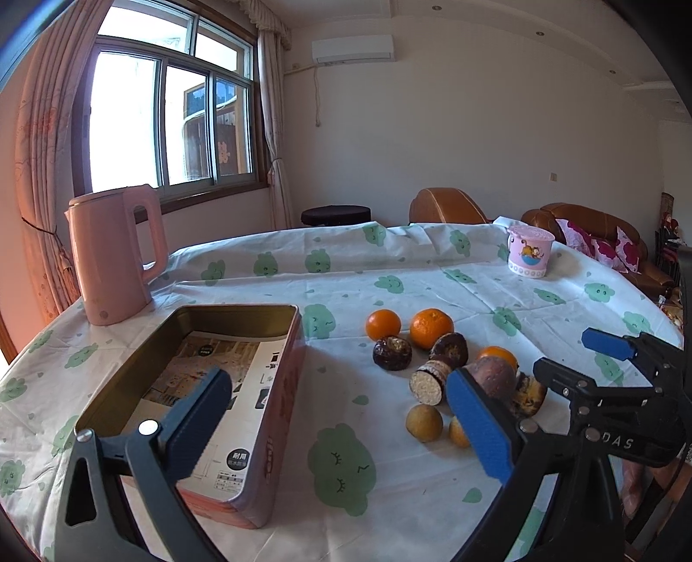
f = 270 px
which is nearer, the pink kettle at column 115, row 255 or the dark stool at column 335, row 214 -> I'd say the pink kettle.
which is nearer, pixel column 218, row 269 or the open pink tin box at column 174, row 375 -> I'd say the open pink tin box at column 174, row 375.
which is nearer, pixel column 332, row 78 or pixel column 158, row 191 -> I'd say pixel column 158, row 191.
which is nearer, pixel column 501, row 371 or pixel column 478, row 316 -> I'd say pixel column 501, row 371.
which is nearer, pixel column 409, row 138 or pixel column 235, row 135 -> I'd say pixel column 235, row 135.
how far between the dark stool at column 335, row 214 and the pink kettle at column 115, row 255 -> That's roughly 1.856 metres.
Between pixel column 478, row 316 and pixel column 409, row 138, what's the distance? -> Looks like 2.394 metres.
